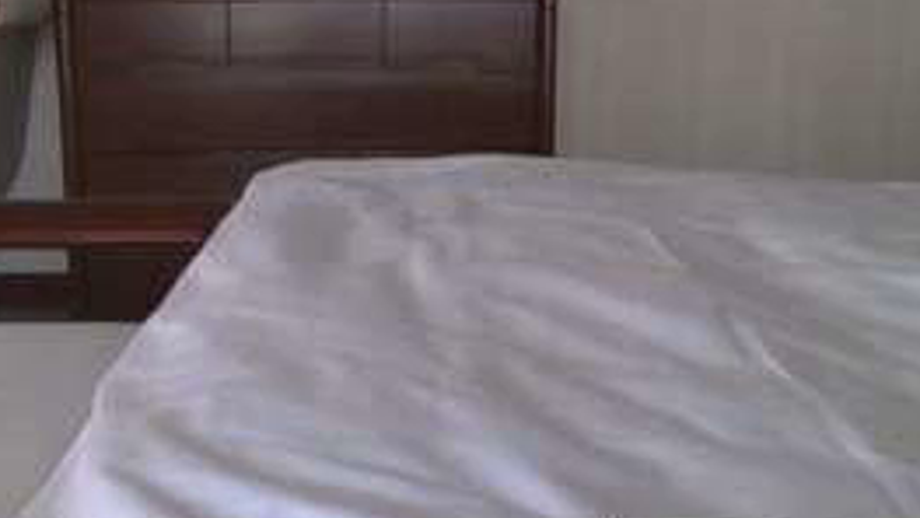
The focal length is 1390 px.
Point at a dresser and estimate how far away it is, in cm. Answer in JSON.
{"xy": [204, 75], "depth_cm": 319.7}
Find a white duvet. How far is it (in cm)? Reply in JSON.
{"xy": [351, 477], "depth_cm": 66.3}
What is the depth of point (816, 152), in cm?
372.1
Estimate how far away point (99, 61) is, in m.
3.19
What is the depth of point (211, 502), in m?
0.63
